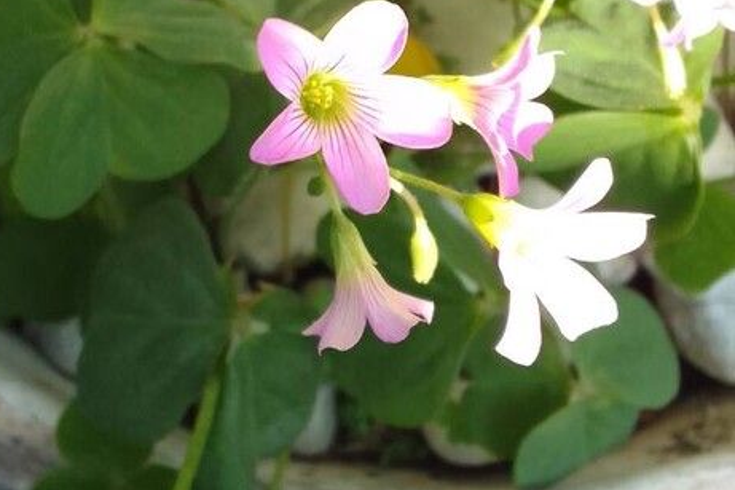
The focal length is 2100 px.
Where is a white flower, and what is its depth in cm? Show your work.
Pixel: (555, 257)
Edges: (512, 359), (600, 160)
Size in pixels = sqrt((600 - 512)^2 + (359 - 160)^2) = 218 px
Actual size ≈ 2.2 cm
Distance from the camera = focal length * actual size / size in pixels = 2100 * 2.2 / 218 = 21.2 cm
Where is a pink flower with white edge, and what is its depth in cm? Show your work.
Pixel: (348, 99)
Edges: (275, 18), (388, 198)
Size in pixels = sqrt((388 - 275)^2 + (198 - 18)^2) = 213 px
Actual size ≈ 2.1 cm
Distance from the camera = focal length * actual size / size in pixels = 2100 * 2.1 / 213 = 20.7 cm
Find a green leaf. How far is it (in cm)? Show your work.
Pixel: (152, 324)
Edges: (126, 436), (180, 203)
Size in pixels = sqrt((180 - 126)^2 + (436 - 203)^2) = 239 px
Actual size ≈ 3.0 cm
Distance from the camera = focal length * actual size / size in pixels = 2100 * 3.0 / 239 = 26.4 cm
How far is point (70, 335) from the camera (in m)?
0.303
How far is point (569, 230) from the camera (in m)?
0.211
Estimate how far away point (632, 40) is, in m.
0.248
